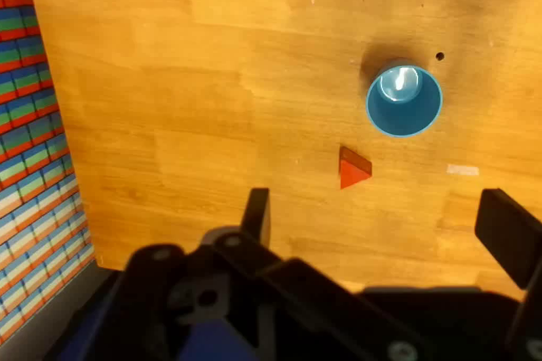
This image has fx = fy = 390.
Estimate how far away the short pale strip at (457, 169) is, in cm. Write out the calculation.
True size ≈ 4.2 cm
Edges: (446, 169), (478, 171)
Apparent size = √((478 − 446)² + (171 − 169)²) = 32 px
Depth = focal length × true size ÷ apparent size = 390 × 4.2 ÷ 32 = 51.2 cm
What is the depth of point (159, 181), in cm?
62.0
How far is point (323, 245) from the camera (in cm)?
61.8
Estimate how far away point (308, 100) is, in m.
0.514
